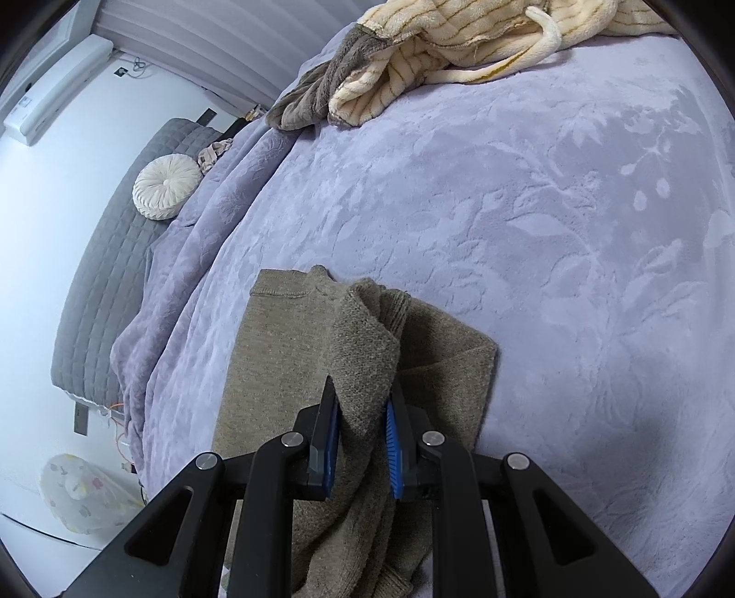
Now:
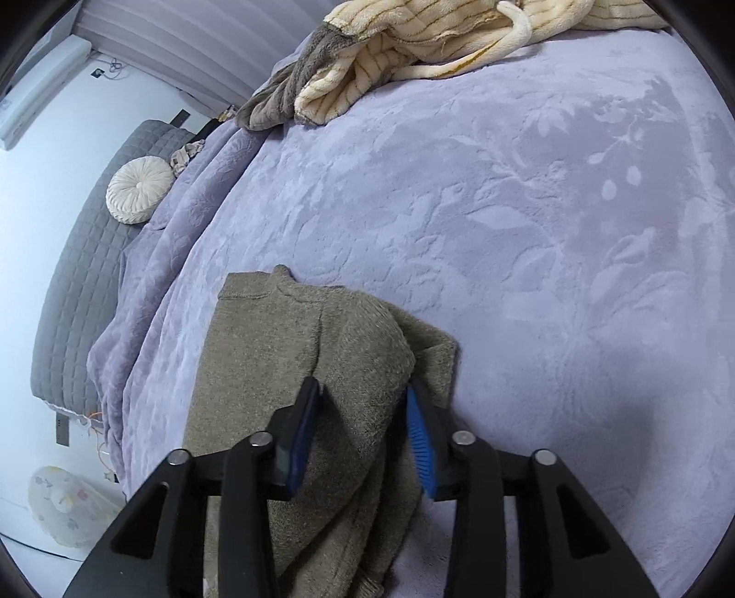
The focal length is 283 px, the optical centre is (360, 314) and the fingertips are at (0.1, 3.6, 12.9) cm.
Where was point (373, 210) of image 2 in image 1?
[415, 213]
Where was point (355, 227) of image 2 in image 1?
[396, 229]
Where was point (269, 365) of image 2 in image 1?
[308, 365]
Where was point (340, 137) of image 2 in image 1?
[378, 140]
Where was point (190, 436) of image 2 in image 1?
[221, 433]
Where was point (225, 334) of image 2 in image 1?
[258, 331]
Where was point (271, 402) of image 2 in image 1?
[308, 401]
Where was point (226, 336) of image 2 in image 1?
[259, 333]
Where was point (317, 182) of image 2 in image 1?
[356, 183]
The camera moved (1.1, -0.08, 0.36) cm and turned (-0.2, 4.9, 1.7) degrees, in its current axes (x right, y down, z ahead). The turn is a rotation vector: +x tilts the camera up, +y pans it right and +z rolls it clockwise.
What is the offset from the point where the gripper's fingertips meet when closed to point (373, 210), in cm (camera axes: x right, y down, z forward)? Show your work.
In image 1: (415, 213)
Lens distortion: too large to triangulate
Depth by eye ≈ 18.2 cm
Right of the camera ≈ 0.9 cm
Down from the camera ≈ -7.0 cm
From the fingertips = (right, down, depth) - fingertips = (0.9, -7.0, 18.2) - (0.1, 3.6, 12.9) = (0.8, -10.6, 5.3) cm
Would the fingertips close on that exact spot? no
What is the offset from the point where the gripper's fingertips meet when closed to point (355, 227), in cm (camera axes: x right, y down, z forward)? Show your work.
In image 1: (396, 229)
Lens distortion: too large to triangulate
Depth by eye ≈ 19.0 cm
Right of the camera ≈ -0.3 cm
Down from the camera ≈ -6.0 cm
From the fingertips = (right, down, depth) - fingertips = (-0.3, -6.0, 19.0) - (0.1, 3.6, 12.9) = (-0.4, -9.6, 6.1) cm
Would the fingertips close on that exact spot? no
